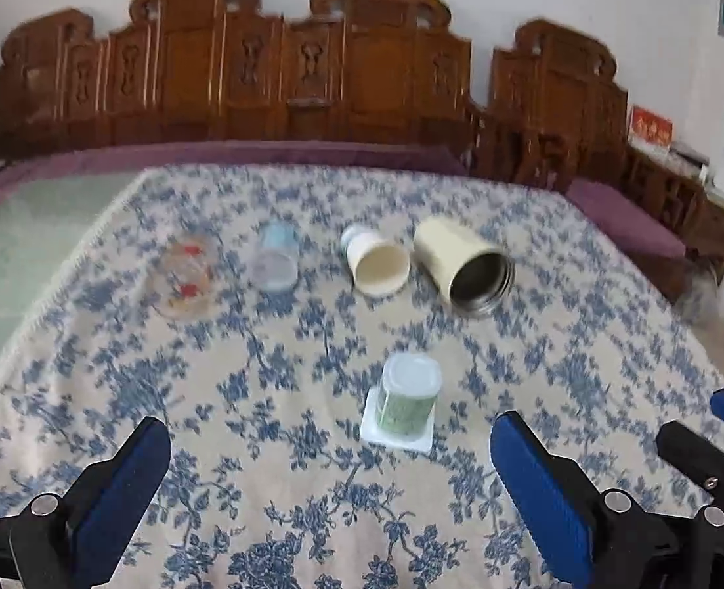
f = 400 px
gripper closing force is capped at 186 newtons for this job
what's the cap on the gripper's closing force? the closing force is capped at 186 newtons.
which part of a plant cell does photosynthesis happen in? the chloroplast
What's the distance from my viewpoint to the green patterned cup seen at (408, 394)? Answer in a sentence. The camera is 0.297 m from the green patterned cup seen at (408, 394).
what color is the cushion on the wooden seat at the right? it's a dull purple.
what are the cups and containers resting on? a patterned tablecloth
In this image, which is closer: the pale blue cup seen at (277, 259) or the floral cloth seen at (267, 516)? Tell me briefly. Looks like the floral cloth.
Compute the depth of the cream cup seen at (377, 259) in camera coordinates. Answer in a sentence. The camera is 0.471 m from the cream cup seen at (377, 259).
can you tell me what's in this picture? several cups and containers are laid out on a cloth with a flower pattern, with gripper fingers in front and carved wooden seating behind.
